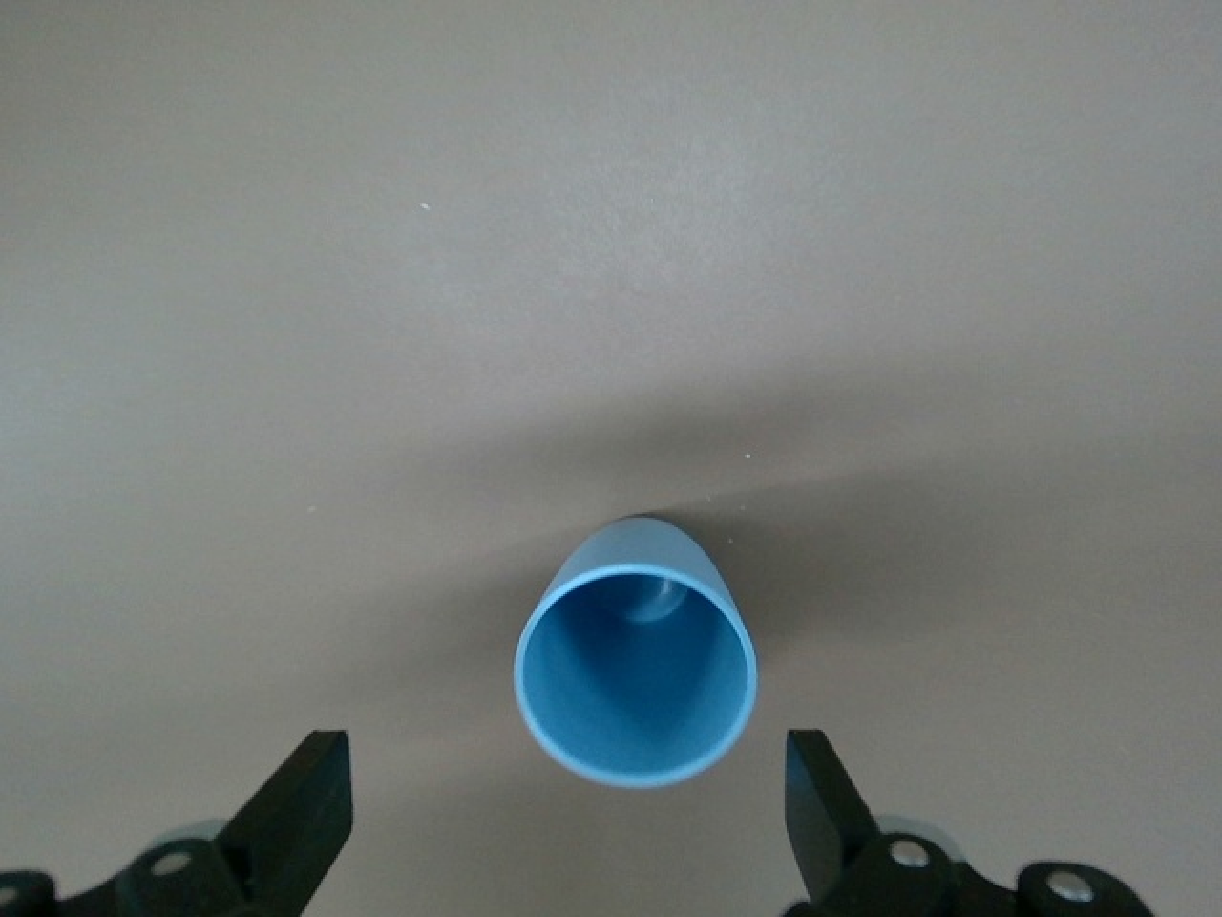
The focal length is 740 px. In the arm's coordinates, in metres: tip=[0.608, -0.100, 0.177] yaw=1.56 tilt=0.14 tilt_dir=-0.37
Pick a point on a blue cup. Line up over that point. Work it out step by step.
Blue cup: at (636, 671)
Going straight down, the gripper lands at: (609, 538)
Error right in the picture ≈ 0.011 m
Error up in the picture ≈ -0.058 m
Picture right, in the arm's axes = (cos(yaw), sin(yaw)) = (cos(1.56), sin(1.56)) = (0.011, 1.000)
Picture up, in the arm's axes = (-sin(yaw), cos(yaw)) = (-1.000, 0.011)
Move = error right × picture right + error up × picture up = 0.011 × (0.011, 1.000) + (-0.058) × (-1.000, 0.011) = (0.058, 0.010) m
Target = tip + move = (0.608, -0.100) + (0.058, 0.010) = (0.666, -0.090) m
Distance to move = √(0.058² + 0.010²) = 0.059 m
Lined up already (within 0.02 m)? 0.059 ≥ 0.02, so no
